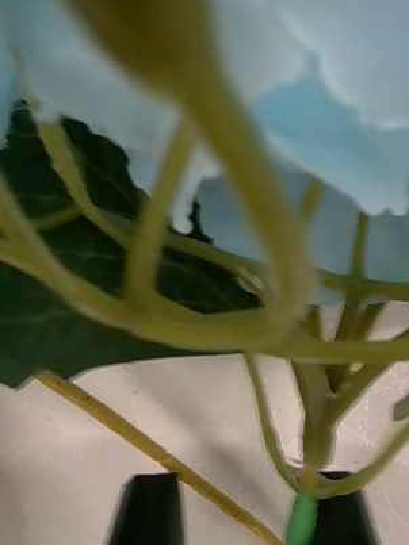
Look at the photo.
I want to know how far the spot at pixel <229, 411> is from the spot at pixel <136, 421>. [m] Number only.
0.02
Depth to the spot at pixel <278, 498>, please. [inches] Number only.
5
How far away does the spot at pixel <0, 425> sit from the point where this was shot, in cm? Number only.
13
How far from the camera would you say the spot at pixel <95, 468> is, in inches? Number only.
5
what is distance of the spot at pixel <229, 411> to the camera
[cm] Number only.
12
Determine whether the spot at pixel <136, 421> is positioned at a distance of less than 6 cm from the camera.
no
